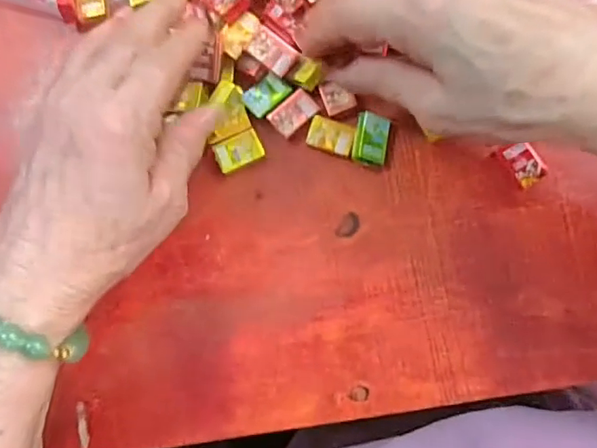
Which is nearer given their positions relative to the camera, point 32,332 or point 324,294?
point 32,332

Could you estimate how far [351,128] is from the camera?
27.7 centimetres

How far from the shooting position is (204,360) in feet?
0.923

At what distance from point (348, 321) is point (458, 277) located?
0.062 meters

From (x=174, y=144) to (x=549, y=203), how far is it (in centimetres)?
19.4

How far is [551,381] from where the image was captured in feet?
0.873

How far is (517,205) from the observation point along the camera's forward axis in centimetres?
27.3

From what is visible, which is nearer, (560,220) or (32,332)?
(32,332)

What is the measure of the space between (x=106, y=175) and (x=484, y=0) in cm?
15.9

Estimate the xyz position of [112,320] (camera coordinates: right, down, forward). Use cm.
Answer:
(-10.2, 5.3, 28.3)

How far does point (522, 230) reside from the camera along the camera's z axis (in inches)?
10.73

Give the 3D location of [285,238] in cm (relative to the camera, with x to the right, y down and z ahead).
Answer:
(-0.7, 0.8, 28.4)

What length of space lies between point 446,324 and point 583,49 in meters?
0.148

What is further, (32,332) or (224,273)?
(224,273)

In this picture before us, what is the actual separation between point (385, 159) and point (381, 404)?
0.424 feet

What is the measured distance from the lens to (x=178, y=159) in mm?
236

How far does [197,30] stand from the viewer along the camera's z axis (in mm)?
259

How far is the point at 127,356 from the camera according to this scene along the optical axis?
11.13 inches

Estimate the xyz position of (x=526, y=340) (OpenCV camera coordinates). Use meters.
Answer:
(0.119, 0.060, 0.269)

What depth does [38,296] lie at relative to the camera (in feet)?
0.669

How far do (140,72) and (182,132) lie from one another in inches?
1.27
